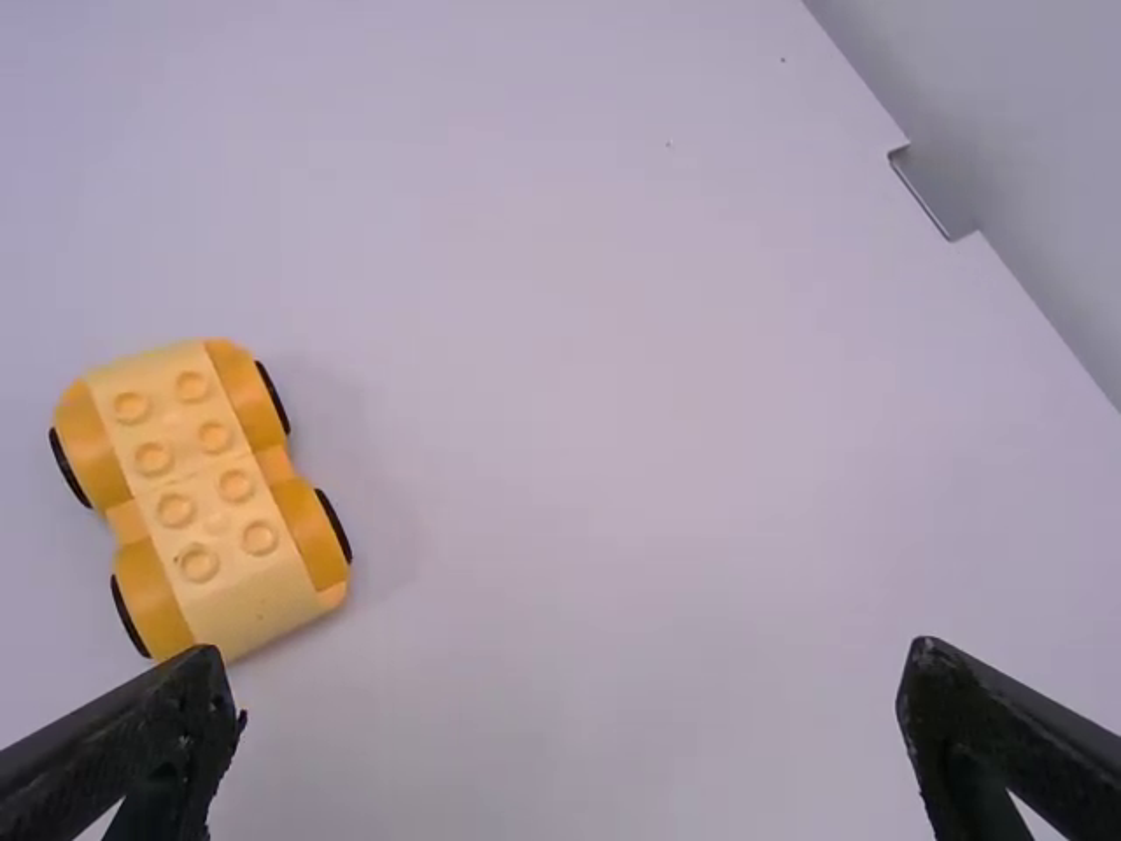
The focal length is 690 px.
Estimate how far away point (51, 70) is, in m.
0.254
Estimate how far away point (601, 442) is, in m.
0.269
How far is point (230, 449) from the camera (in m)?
0.188
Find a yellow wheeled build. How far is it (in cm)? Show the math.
Position in the image: (169, 437)
Edge pixels: (130, 357), (263, 641)
Apparent size = sqrt((263 - 130)^2 + (641 - 357)^2) = 314 px
Real size: about 8.7 cm
Distance from the camera = focal length * real size / apparent size = 690 * 8.7 / 314 = 19.1 cm
